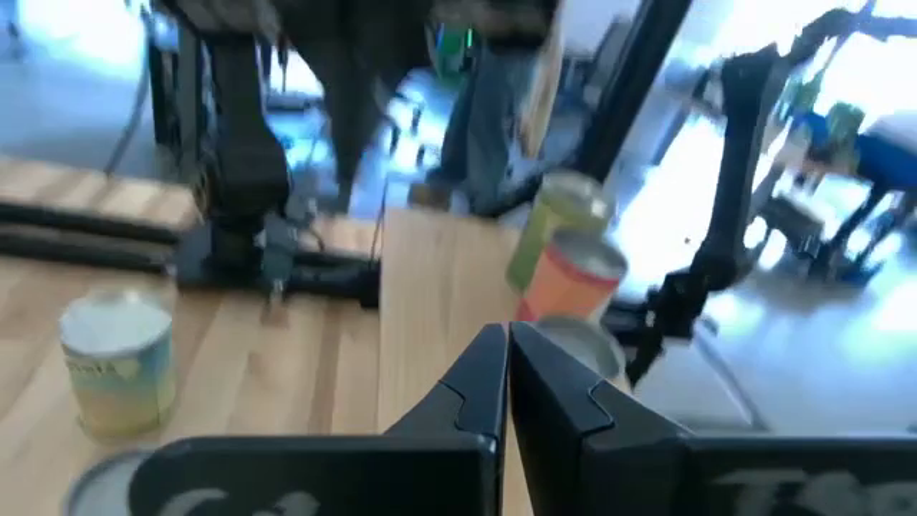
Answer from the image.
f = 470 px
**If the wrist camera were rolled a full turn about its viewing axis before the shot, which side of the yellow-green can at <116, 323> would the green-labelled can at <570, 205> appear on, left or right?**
right

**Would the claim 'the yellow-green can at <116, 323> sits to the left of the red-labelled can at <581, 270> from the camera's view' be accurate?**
yes

